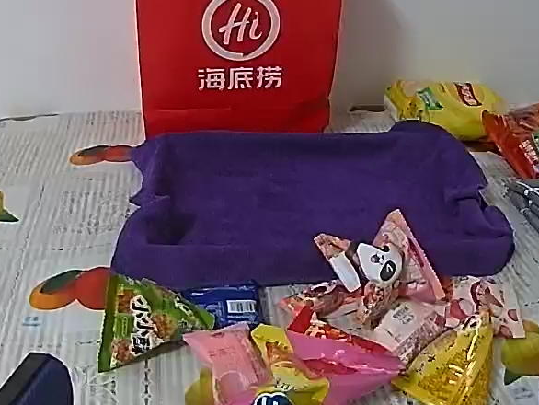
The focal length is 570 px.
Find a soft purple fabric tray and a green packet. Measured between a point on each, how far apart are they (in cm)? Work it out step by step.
Soft purple fabric tray: pixel (227, 203), depth ~ 56.0 cm
Green packet: pixel (145, 316), depth ~ 38.1 cm
Difference in the image plane ~ 8.4 cm
Depth difference = 56.0 - 38.1 = 17.9 cm
Straight-line distance = sqrt(difference in the image plane**2 + depth difference**2) = sqrt(8.4**2 + 17.9**2) = 19.8 cm
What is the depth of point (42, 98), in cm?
69.8
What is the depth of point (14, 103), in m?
0.691
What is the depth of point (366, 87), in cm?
79.4
